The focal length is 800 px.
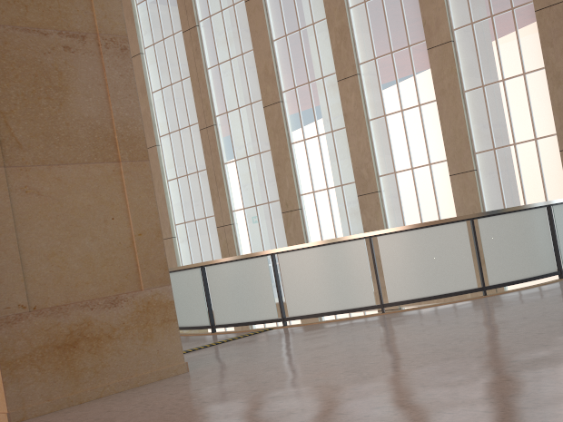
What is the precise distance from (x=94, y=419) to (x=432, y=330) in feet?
17.8

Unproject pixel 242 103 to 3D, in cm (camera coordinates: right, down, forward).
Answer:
(-128, -363, 2736)

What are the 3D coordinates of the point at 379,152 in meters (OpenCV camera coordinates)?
(2.86, -1.70, 23.48)

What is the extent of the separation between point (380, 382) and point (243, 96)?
19290 millimetres

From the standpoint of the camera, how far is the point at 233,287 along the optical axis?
1894 cm

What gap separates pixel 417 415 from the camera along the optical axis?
7099 mm

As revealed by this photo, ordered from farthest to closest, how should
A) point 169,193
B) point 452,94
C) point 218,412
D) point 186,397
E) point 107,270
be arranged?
point 169,193 → point 452,94 → point 107,270 → point 186,397 → point 218,412

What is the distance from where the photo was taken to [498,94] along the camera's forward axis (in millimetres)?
20614

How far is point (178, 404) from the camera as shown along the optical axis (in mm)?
10163

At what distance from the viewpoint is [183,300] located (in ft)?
68.1

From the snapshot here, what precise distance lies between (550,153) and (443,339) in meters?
9.89

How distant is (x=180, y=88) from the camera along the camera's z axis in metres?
29.6

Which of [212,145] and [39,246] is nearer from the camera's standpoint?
[39,246]

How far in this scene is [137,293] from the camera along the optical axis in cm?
1282

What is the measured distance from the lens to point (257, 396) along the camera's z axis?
968 cm

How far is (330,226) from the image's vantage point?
986 inches

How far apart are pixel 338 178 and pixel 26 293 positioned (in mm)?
14293

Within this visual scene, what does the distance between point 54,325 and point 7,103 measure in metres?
3.26

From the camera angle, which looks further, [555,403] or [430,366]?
[430,366]

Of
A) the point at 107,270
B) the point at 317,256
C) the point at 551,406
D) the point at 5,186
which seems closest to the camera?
the point at 551,406

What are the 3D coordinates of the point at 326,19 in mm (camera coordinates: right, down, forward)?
(1362, -5742, 24294)

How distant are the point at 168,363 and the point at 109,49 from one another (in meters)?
5.12

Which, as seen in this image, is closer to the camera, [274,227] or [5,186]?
[5,186]
